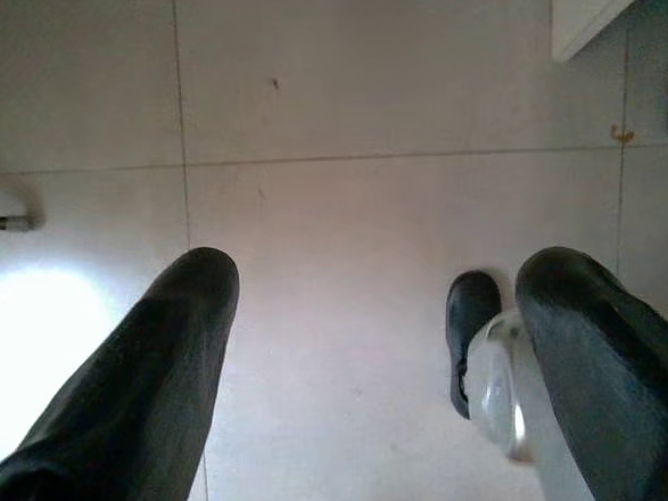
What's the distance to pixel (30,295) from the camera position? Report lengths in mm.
669 mm
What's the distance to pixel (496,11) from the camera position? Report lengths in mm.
554 mm
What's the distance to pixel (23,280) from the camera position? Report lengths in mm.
668 mm
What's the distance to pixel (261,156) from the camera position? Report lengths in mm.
603 mm
